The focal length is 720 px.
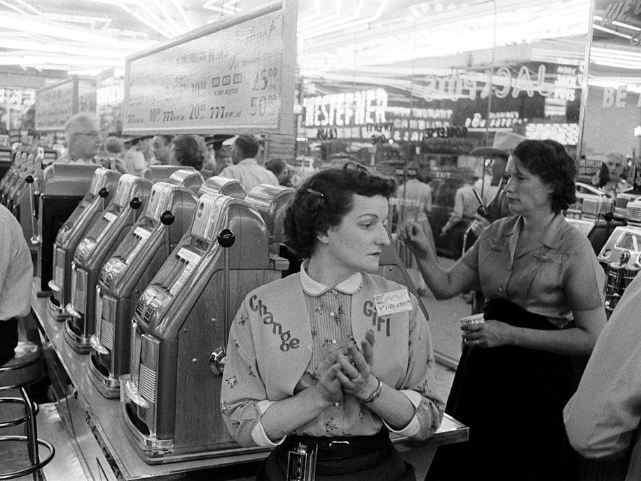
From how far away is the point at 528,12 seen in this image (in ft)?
20.4

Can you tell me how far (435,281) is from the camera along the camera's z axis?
9.39 ft

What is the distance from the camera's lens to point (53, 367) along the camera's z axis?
153 inches

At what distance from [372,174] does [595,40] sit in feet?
11.2

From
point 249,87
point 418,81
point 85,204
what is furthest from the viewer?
point 418,81

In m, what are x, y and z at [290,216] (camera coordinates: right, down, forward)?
(-0.08, -0.06, 1.86)

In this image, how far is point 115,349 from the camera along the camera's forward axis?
2.68 metres

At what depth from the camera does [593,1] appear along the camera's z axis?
15.1 feet

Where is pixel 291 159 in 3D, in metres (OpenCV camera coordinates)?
(-0.37, -1.03, 9.18)

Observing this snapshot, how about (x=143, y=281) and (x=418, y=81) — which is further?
(x=418, y=81)

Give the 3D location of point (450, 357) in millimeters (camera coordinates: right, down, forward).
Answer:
(1150, 1042, 6425)

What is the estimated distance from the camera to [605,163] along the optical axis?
471 centimetres

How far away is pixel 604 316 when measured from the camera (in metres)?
2.54

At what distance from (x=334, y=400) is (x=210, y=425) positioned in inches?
27.2

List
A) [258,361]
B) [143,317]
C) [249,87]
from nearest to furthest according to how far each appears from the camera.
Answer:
1. [258,361]
2. [143,317]
3. [249,87]

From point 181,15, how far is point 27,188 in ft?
14.0

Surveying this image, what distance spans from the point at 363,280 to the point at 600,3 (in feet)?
11.5

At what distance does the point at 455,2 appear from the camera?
276 inches

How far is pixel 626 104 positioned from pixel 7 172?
677 cm

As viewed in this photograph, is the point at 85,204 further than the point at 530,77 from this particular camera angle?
No

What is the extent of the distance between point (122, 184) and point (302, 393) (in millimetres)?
2211

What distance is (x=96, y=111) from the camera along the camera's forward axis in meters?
11.0

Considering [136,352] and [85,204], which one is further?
[85,204]
